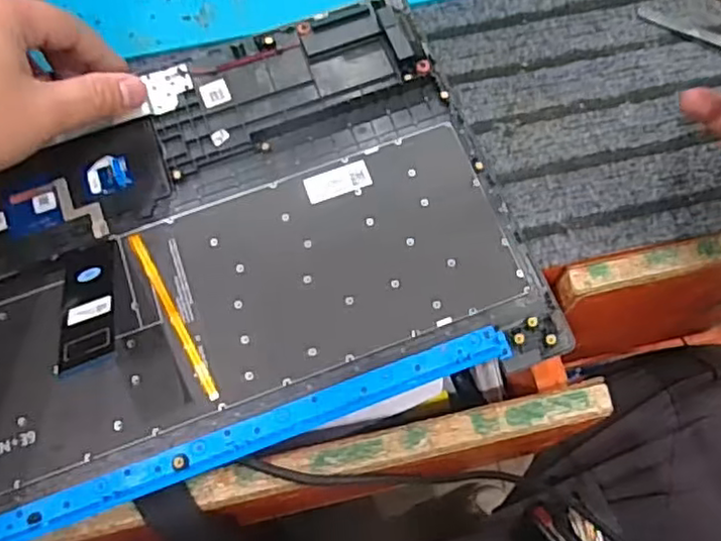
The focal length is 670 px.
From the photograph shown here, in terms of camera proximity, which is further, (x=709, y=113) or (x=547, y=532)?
(x=547, y=532)

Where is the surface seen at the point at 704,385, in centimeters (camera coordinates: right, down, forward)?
(26.7, 8.8, 50.9)

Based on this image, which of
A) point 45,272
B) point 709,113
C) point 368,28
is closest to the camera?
point 709,113

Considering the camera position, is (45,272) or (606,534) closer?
(45,272)

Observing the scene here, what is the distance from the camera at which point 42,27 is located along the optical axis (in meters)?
0.339

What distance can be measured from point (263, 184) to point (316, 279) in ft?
0.210

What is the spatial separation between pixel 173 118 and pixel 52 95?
78 millimetres

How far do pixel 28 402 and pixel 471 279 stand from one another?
232 mm

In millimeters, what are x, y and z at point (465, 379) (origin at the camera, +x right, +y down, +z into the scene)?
(65, 66, 413)

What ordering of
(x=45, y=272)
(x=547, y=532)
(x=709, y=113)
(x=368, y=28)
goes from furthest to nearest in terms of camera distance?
1. (x=547, y=532)
2. (x=368, y=28)
3. (x=45, y=272)
4. (x=709, y=113)

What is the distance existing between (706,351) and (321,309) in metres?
0.354

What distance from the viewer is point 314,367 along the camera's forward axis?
0.342 m

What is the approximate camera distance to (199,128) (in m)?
0.393

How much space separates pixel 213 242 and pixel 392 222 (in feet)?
0.320

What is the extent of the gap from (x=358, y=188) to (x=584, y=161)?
0.130 metres

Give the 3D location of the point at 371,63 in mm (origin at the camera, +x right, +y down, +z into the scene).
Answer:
(7, -125, 400)

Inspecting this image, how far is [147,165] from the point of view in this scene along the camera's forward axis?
38.7 centimetres

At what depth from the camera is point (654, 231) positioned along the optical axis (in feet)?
1.178

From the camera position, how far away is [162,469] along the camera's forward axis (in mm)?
331

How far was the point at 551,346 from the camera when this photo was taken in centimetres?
33.6

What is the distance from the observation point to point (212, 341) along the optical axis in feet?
1.142

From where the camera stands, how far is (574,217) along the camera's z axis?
365mm

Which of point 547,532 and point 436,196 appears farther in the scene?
point 547,532
